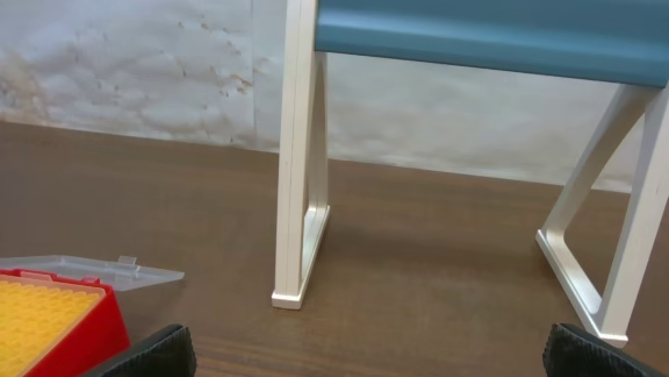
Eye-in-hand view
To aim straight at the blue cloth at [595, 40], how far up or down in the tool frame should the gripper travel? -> Up: 54 millimeters.
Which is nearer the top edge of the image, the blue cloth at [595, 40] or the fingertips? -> The blue cloth at [595, 40].
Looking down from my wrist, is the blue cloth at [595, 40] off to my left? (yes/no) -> No.
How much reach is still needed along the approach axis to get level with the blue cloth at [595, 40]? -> 229 millimeters.
